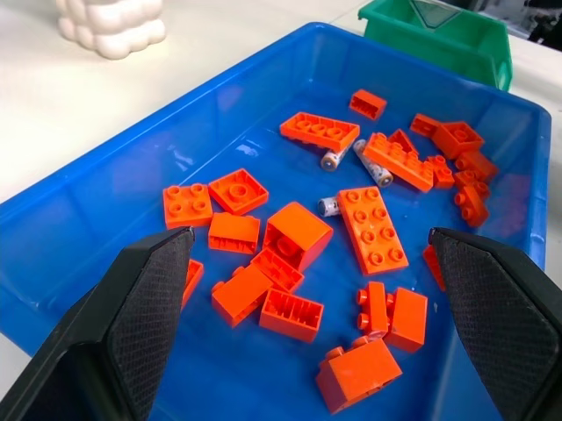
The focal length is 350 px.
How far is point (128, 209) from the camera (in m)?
0.214
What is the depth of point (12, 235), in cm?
15.5
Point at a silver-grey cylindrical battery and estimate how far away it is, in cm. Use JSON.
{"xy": [379, 173], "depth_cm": 27.5}
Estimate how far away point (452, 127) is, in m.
0.323
